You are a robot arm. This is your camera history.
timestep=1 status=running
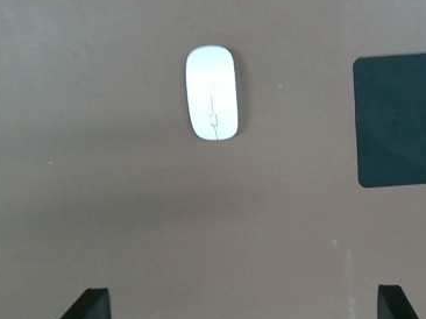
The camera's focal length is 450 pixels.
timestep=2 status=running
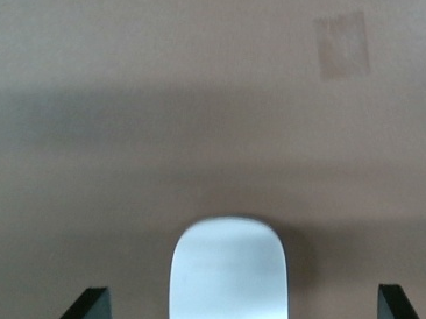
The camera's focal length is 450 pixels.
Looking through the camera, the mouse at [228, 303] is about 8.8 inches away.
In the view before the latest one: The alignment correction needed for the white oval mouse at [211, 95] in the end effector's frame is 2.6 inches to the left and 2.5 inches up.
